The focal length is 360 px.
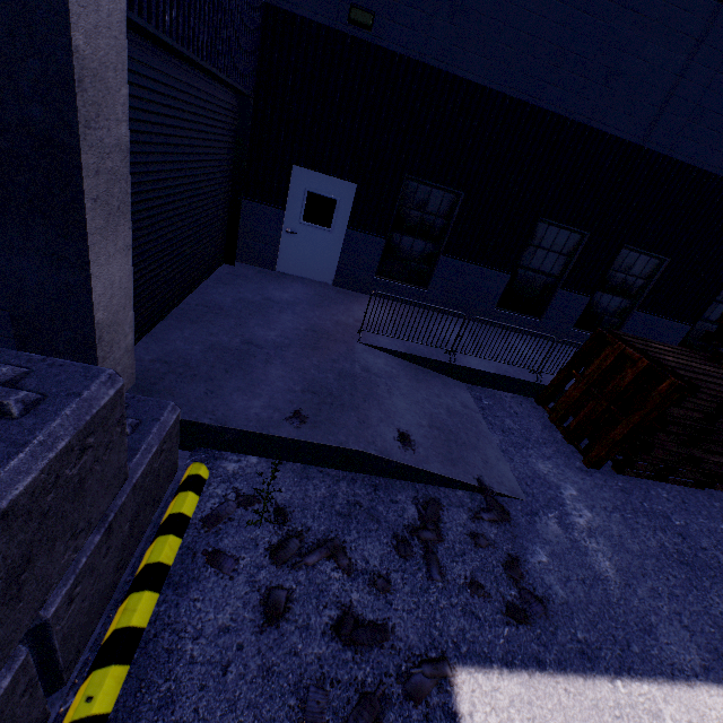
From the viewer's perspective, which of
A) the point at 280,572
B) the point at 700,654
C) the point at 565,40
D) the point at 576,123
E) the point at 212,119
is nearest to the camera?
the point at 280,572

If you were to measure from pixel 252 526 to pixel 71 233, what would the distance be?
3012mm

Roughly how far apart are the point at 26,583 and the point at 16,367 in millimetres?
1077

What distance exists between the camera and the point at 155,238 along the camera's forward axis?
490 centimetres

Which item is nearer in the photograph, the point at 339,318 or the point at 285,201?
the point at 339,318

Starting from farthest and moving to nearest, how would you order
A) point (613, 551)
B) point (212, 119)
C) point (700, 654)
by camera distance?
point (212, 119)
point (613, 551)
point (700, 654)

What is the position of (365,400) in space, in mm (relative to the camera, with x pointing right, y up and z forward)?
(59, -581, 5391)

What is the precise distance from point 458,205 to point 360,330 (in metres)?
4.27

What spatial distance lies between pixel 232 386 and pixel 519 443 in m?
4.77

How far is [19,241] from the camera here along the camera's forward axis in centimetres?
287

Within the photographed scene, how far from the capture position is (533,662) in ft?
10.6

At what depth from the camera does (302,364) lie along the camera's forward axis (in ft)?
18.8

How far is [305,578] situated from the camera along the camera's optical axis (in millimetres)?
3303

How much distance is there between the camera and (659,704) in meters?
3.21

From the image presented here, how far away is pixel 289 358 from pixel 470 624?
4091 millimetres

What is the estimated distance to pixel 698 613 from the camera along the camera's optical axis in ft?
13.7

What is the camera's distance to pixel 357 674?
2793 millimetres

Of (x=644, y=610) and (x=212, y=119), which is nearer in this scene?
(x=644, y=610)

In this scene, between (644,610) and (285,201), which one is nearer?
(644,610)

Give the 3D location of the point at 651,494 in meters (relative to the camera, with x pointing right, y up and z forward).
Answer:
(4.81, -2.20, 6.00)

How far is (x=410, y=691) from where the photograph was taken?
9.16 feet

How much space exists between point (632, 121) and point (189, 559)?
1139 cm

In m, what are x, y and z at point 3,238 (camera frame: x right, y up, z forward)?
(-2.83, 0.97, 2.86)
